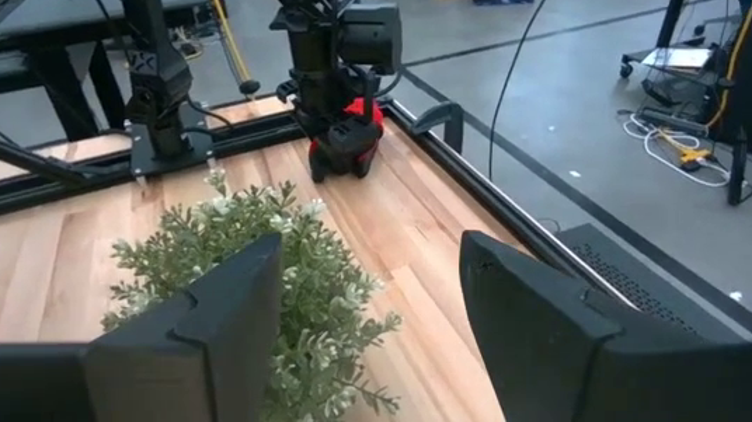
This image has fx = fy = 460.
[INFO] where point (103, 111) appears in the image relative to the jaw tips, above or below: Above
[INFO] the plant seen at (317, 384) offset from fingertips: Left 18 mm / down 133 mm / forward 88 mm
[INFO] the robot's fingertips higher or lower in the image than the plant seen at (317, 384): Higher
